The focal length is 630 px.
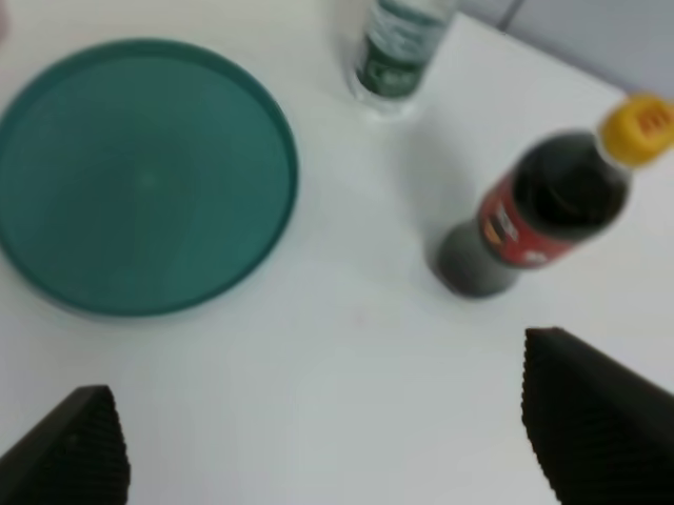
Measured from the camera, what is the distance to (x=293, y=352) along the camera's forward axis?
1.393 feet

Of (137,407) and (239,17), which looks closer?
(137,407)

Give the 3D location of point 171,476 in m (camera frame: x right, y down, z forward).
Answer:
(-0.100, 0.134, 0.392)

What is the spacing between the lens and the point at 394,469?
40.7 cm

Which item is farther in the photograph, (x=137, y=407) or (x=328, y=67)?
(x=328, y=67)

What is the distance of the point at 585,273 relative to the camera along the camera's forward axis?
0.475m

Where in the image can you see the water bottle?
[395, 47]

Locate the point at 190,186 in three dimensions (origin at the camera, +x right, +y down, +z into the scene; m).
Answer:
(-0.104, -0.050, 0.454)

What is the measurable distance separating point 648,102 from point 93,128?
35.8 cm

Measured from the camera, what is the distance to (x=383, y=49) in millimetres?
445

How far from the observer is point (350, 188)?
1.552 ft

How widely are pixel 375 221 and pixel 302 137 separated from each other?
87 mm

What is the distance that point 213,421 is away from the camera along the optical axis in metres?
0.405

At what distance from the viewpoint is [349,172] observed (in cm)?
47.8

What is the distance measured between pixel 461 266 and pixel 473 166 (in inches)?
3.81

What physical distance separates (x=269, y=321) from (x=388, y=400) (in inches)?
3.76

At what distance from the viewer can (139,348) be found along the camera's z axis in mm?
416
